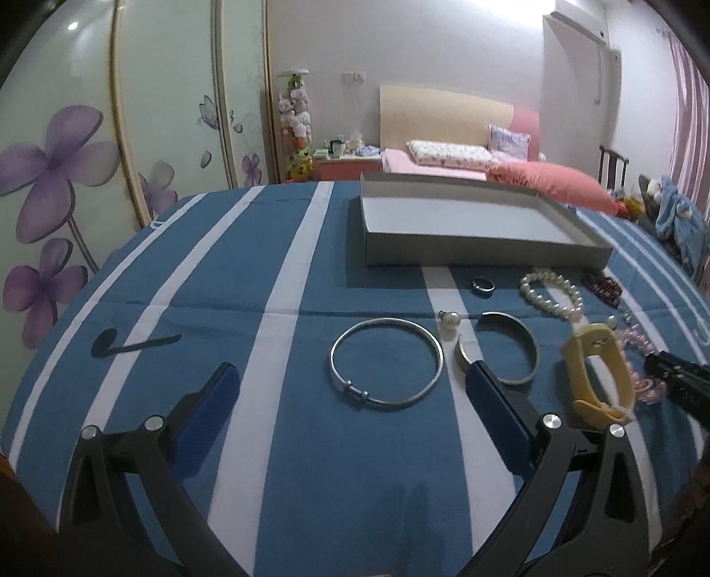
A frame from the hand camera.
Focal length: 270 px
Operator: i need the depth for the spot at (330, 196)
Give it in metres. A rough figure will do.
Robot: 0.40 m.
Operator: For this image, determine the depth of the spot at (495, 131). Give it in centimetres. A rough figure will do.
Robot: 173 cm, roughly.
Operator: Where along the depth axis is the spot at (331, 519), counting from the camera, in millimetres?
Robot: Maybe 93 mm.
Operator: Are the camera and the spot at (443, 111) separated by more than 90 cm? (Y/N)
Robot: Y
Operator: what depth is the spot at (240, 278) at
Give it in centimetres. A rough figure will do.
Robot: I'd say 24 cm.
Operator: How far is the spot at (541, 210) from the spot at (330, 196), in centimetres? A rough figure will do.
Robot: roughly 36 cm
